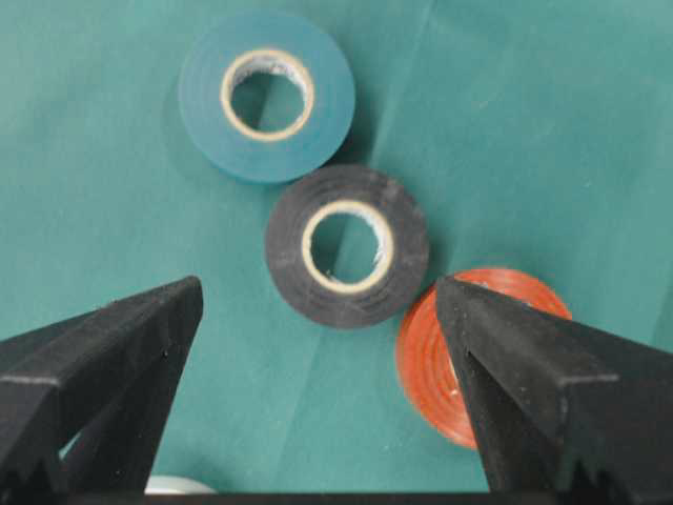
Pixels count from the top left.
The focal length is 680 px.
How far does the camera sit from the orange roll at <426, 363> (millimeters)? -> About 268 millimeters
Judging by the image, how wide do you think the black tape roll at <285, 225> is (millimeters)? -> About 64 millimeters
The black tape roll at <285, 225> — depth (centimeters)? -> About 26.5 centimeters
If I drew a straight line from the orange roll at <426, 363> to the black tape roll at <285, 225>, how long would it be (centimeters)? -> About 7.7 centimeters
